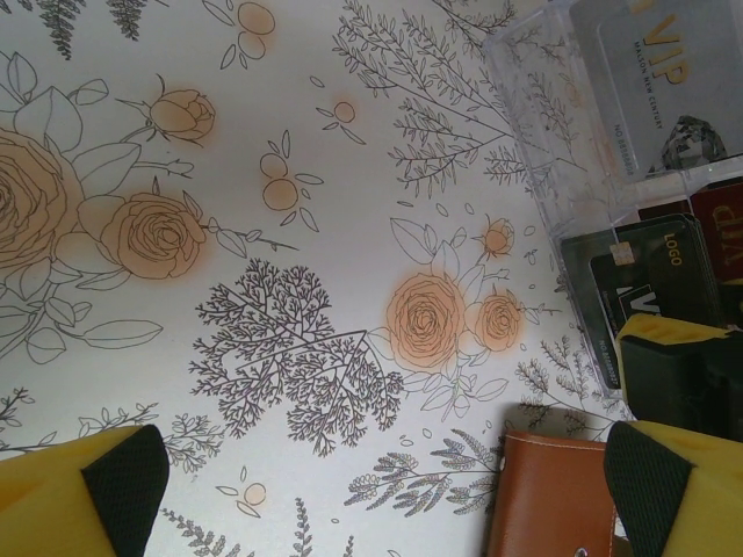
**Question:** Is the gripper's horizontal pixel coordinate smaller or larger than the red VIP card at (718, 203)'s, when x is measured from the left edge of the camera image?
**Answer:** smaller

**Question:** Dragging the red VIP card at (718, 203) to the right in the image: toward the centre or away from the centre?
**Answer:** away from the centre

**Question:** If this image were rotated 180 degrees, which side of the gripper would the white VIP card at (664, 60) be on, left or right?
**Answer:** left

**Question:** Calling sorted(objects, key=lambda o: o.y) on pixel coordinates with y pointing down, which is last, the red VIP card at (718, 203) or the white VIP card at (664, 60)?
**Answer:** the red VIP card

